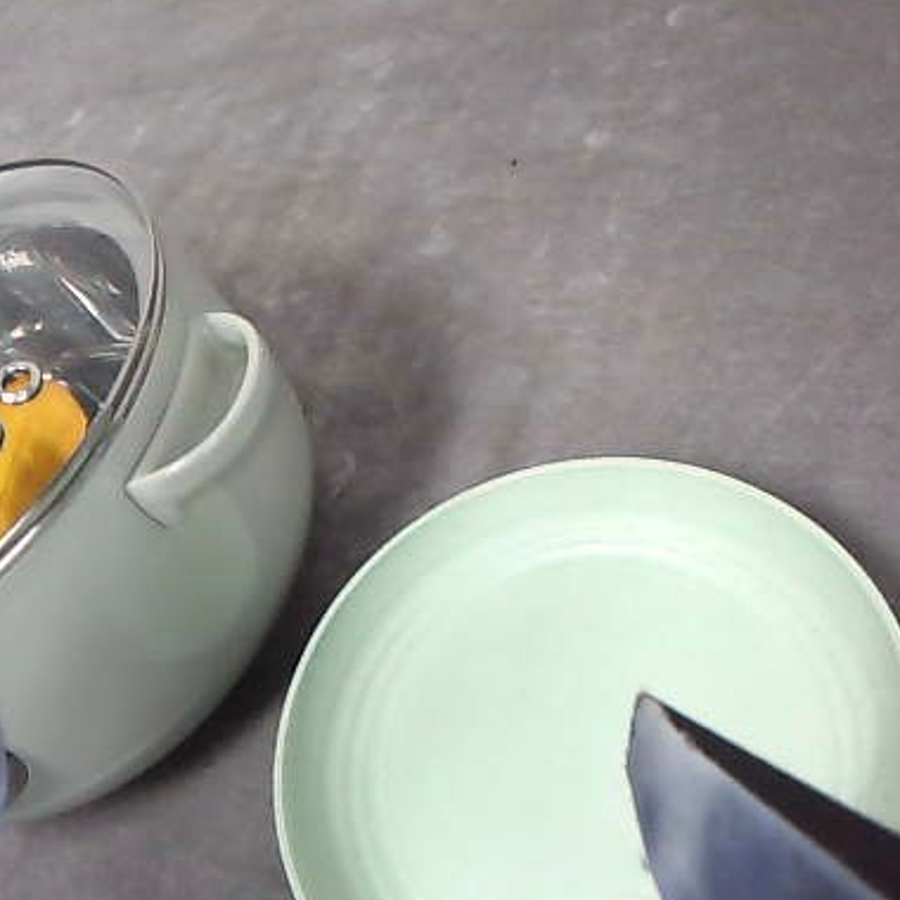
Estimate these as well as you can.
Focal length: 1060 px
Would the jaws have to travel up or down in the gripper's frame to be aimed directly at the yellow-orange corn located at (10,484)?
down

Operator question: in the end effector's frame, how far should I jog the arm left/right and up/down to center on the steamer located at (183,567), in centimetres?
left: 4.5 centimetres / down: 7.4 centimetres

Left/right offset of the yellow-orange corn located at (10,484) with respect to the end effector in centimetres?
left: 12.0 centimetres

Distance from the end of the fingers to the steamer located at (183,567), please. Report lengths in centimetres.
23.1 centimetres

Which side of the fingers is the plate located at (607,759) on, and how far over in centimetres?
right: 9.3 centimetres

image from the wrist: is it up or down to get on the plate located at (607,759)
down

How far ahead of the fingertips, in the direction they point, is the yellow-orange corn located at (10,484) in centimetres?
28.2 centimetres

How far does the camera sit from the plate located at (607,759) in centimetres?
34.1 centimetres

